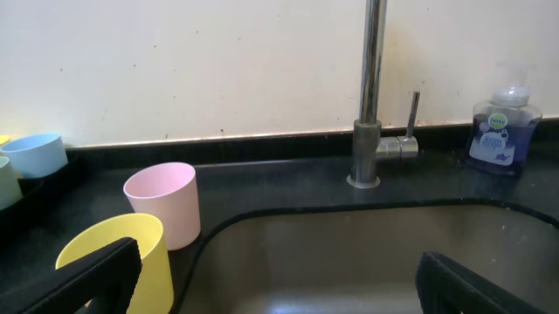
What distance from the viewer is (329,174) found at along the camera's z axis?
45.6cm

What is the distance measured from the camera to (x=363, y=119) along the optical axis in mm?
387

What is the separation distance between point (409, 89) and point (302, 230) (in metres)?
0.301

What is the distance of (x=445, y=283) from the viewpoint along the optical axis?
0.082 meters

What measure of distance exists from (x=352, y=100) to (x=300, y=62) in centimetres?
10.9

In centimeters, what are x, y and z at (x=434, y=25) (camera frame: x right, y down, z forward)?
(24.0, -20.6, 43.6)

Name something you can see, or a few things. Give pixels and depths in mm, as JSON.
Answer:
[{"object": "faucet", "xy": [374, 86], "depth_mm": 367}, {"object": "blue soap bottle", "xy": [500, 131], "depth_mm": 411}]

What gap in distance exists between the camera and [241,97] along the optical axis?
18.84 inches

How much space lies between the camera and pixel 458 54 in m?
0.454

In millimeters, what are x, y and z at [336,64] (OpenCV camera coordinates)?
(94, -153, 456)

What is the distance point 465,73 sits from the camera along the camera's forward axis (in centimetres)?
46.7

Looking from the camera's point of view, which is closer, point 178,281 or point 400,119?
point 178,281

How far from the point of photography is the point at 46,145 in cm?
44.2

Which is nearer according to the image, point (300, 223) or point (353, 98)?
point (300, 223)

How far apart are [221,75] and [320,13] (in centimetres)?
18.0

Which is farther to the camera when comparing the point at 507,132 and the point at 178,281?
the point at 507,132

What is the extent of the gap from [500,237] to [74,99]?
2.161ft

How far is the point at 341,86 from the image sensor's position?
47.1cm
